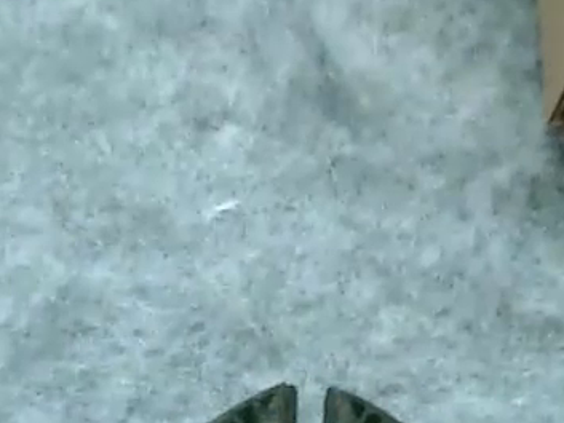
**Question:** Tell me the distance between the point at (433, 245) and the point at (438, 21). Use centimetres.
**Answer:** Roughly 4.6 cm.

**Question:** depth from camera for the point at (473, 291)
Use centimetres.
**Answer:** About 13.4 cm from the camera.

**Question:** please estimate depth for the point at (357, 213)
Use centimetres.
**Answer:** Somewhere near 14.1 cm.

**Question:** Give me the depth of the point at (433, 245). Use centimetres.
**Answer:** About 13.7 cm from the camera.

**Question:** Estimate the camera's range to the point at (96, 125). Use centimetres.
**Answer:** It's 15.5 cm away.

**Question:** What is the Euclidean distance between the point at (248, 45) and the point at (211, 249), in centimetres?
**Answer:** Approximately 4.3 cm.

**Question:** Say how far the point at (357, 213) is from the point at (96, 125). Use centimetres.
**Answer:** Somewhere around 5.7 cm.

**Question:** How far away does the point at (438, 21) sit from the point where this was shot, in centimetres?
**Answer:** That's 14.8 cm.

